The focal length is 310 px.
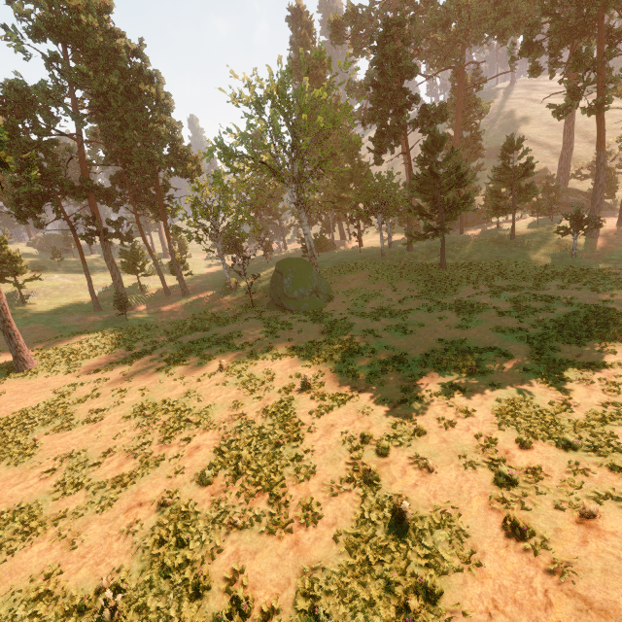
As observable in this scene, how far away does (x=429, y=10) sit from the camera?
40.6 m

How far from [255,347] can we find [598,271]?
1238 inches

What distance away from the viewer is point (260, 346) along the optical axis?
2372 centimetres

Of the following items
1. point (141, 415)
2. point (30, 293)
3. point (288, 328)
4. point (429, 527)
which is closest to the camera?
point (429, 527)

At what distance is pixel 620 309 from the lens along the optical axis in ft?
68.2

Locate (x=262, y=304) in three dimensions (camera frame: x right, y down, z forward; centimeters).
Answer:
(-555, -73, 3591)

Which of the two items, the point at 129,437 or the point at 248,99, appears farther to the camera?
the point at 248,99

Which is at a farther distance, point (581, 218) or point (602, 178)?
point (602, 178)

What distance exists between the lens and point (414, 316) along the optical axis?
26219 mm

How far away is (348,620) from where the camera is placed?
729 cm

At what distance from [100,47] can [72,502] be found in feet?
138

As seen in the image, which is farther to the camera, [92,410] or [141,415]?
[92,410]

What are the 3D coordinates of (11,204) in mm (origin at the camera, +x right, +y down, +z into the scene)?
(-31603, -11217, 32781)

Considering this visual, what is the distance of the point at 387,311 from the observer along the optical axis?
93.6 ft

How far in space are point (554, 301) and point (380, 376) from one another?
16479mm

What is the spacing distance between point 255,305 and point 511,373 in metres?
26.3

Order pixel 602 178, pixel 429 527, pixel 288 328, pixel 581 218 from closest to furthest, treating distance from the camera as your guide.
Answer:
pixel 429 527 → pixel 288 328 → pixel 581 218 → pixel 602 178

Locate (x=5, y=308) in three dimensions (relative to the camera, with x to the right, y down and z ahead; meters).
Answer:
(-23.00, -0.18, 23.41)

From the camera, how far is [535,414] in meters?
12.9

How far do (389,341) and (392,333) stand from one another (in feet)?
4.81

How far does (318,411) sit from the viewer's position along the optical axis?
14953 mm

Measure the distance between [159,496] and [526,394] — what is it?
16123 millimetres

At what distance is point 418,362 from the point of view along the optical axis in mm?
19000
